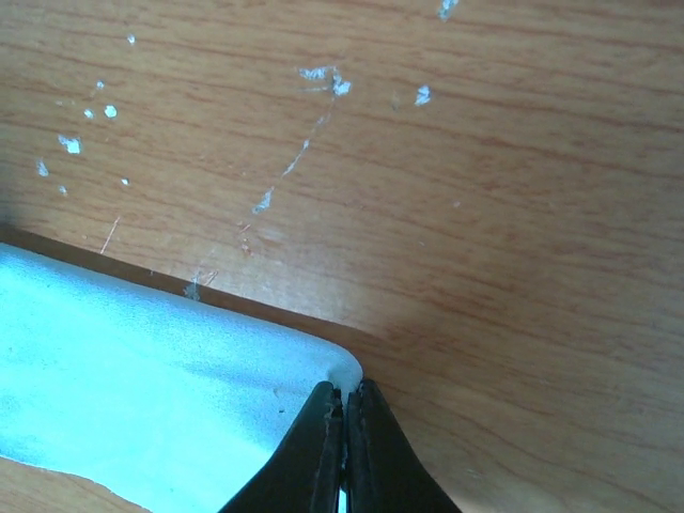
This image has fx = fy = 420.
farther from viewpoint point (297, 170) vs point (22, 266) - point (22, 266)
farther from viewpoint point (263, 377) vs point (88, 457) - point (88, 457)
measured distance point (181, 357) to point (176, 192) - 4 centimeters
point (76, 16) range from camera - 10 centimeters
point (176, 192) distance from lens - 10 centimeters
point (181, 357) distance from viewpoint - 10 centimeters
